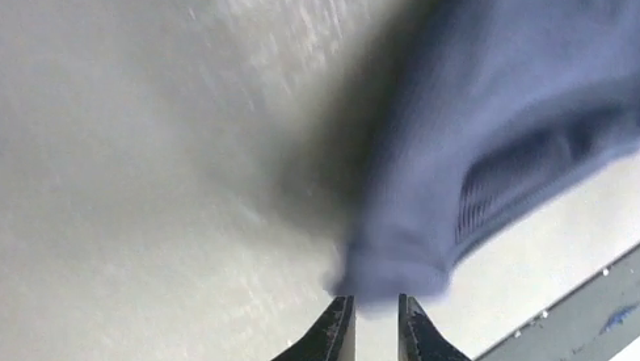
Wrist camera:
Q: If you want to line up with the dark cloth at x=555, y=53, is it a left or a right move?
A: My answer: right.
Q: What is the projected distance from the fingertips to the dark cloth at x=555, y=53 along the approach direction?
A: 0.099 metres from the fingertips.
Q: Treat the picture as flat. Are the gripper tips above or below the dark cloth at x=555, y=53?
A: The gripper tips appear below the dark cloth at x=555, y=53 in the picture.
